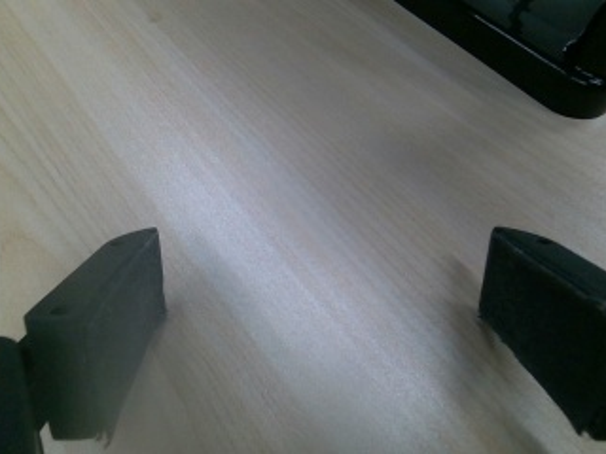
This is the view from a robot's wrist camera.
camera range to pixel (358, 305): 0.10 m
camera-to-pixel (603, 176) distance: 0.12 m
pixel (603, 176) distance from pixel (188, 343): 0.13 m
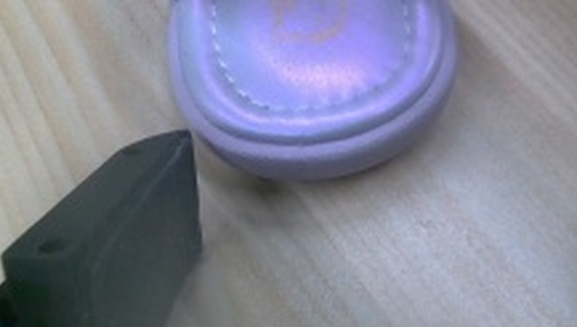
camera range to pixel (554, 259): 0.10 m
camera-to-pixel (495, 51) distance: 0.12 m
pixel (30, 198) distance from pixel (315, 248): 0.05 m
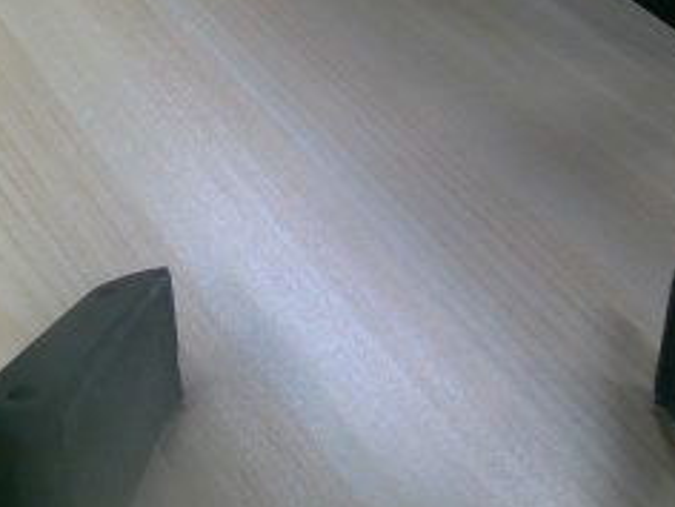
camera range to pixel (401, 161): 0.13 m
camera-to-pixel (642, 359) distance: 0.10 m
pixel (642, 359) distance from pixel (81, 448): 0.09 m
